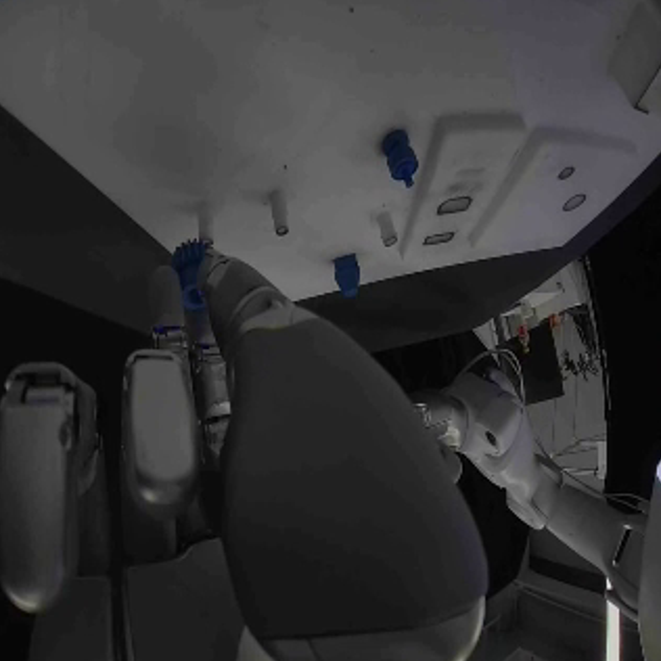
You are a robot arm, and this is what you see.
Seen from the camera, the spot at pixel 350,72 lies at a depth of 3.7 inches.
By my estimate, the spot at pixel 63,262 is 5.0 inches from the camera.
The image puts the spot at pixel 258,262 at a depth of 8.0 inches.
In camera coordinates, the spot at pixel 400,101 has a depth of 4.3 inches.
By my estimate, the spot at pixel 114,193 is 4.0 inches from the camera.
